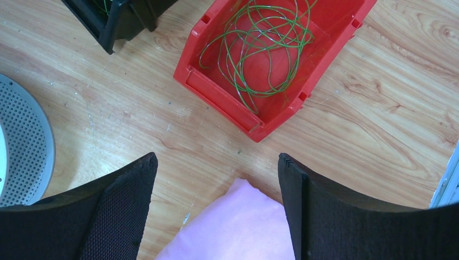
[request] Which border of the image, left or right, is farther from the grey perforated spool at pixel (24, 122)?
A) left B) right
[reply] B
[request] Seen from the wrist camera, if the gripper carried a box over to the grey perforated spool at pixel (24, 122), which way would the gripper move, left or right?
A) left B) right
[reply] A
